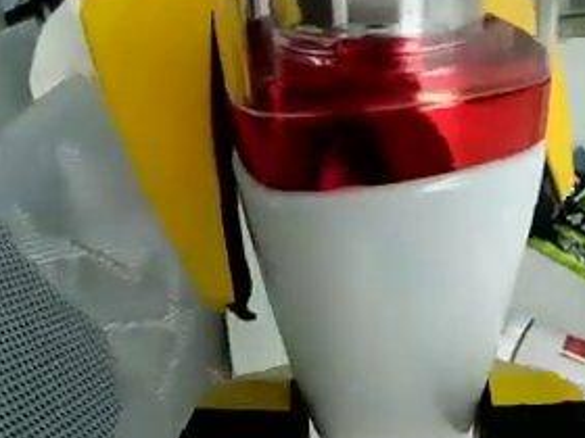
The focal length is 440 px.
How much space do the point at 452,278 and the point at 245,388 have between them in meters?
0.062

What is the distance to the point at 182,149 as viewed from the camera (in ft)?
0.246

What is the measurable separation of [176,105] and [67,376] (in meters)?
0.178

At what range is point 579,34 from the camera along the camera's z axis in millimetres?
2605

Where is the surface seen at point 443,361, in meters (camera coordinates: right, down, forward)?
(0.025, 0.026, 0.072)

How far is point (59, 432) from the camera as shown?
169mm

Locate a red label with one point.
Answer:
(577, 349)

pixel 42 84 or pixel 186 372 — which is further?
pixel 42 84

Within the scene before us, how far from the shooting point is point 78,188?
258mm

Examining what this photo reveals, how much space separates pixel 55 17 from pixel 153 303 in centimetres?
57.3

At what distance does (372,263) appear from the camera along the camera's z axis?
61 mm

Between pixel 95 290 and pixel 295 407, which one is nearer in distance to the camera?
pixel 295 407

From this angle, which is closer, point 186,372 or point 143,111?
point 143,111

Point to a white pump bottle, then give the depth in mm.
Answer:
[389,276], 61 mm

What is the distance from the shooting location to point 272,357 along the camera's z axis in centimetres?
26.7

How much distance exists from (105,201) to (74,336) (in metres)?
0.099

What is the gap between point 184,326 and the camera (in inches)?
11.04

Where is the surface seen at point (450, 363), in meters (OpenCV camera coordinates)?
(0.027, 0.027, 0.073)

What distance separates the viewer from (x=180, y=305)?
28.9 cm
